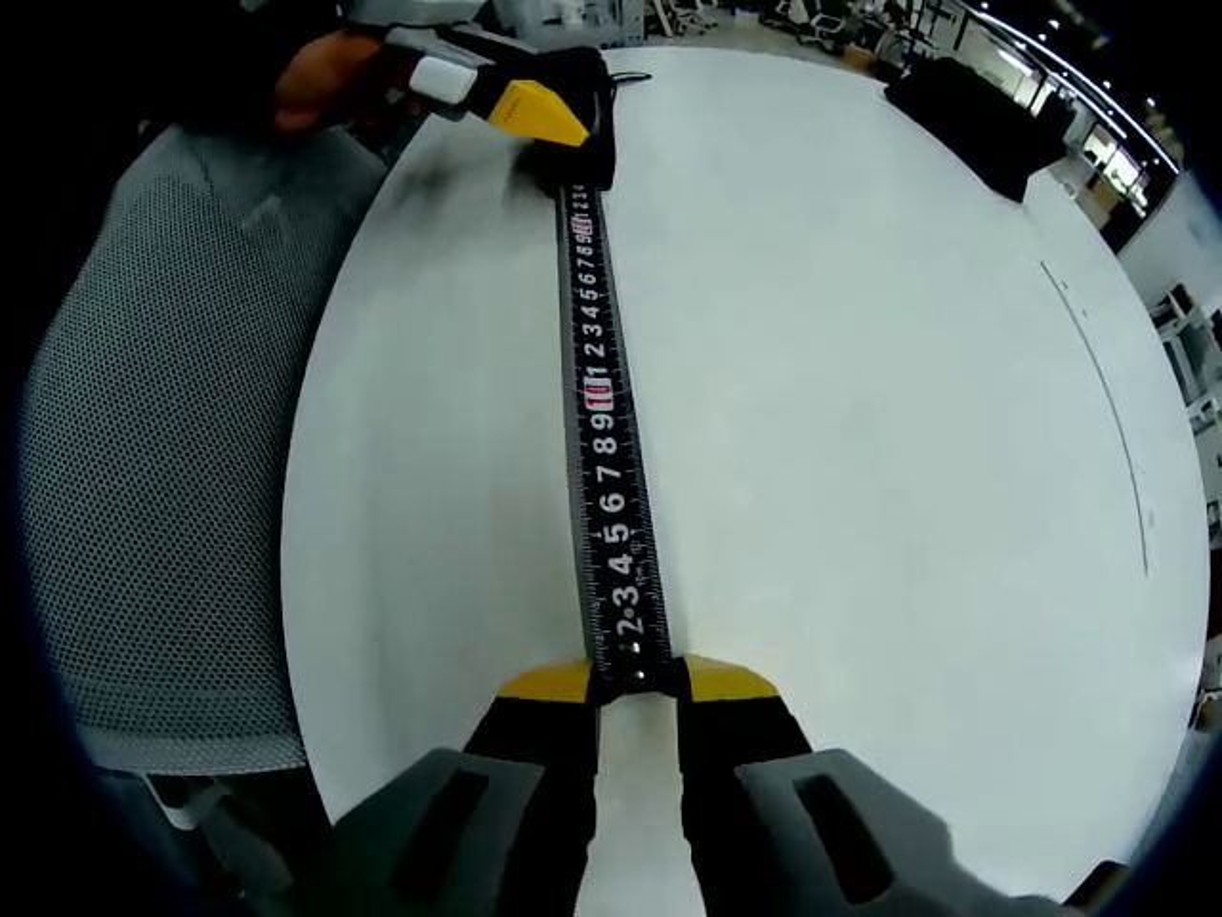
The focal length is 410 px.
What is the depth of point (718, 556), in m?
0.135
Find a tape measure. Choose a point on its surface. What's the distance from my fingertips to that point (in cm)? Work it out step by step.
Where the fingertips would meet: at (638, 654), depth ~ 12.5 cm
Tape measure: at (613, 526), depth ~ 12.2 cm
Forward = object depth - fingertip depth = 12.2 - 12.5 = -0.3 cm
Right of the fingertips ~ -0.8 cm
Down from the fingertips ~ -4.4 cm
Distance = sqrt(forward**2 + right**2 + down**2) = sqrt((-0.3)**2 + (-0.8)**2 + (-4.4)**2) = 4.5 cm
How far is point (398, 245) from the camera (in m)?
0.195
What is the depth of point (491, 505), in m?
0.144
